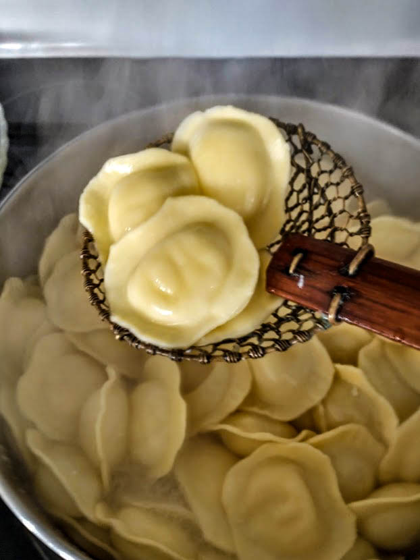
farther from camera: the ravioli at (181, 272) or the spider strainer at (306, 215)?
the spider strainer
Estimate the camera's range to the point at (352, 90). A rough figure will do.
473 mm
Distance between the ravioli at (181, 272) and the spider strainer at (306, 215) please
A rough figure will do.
90 mm
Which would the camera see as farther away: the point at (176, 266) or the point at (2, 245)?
the point at (2, 245)
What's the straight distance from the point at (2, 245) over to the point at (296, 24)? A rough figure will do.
203 mm
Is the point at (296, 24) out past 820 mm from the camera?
no
